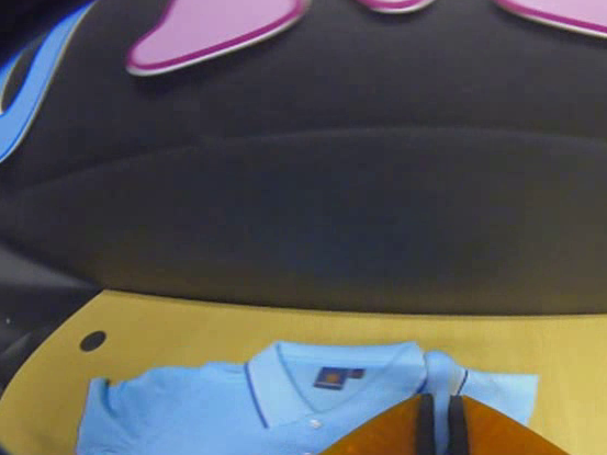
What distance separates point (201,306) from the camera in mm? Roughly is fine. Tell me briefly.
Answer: The distance from the camera to point (201,306) is 441 mm.
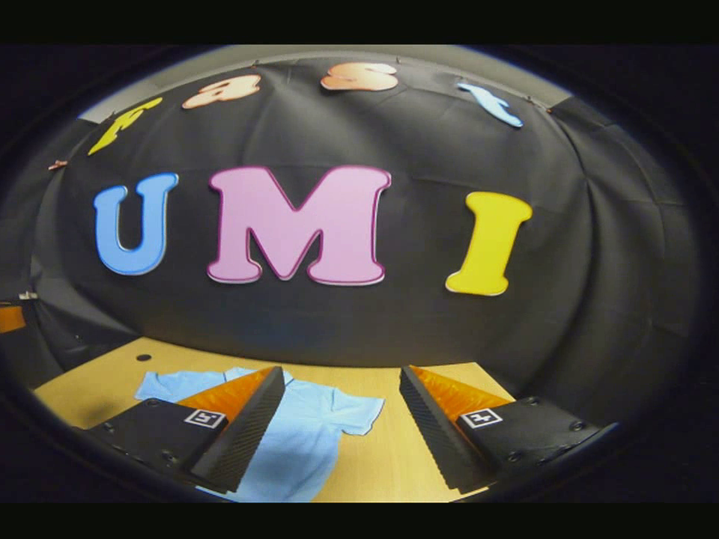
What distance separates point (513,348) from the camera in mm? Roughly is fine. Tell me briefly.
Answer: The distance from the camera to point (513,348) is 549 mm.
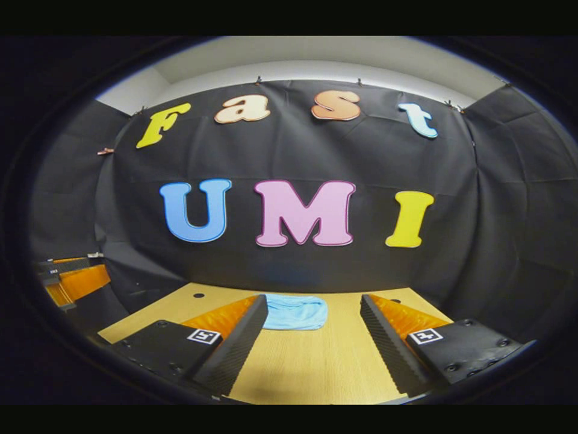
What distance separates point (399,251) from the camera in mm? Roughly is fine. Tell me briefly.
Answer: The distance from the camera to point (399,251) is 658 mm.
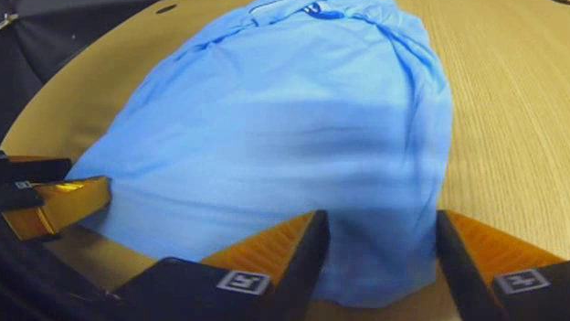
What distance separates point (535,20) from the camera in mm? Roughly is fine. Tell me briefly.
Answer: The distance from the camera to point (535,20) is 221 mm.
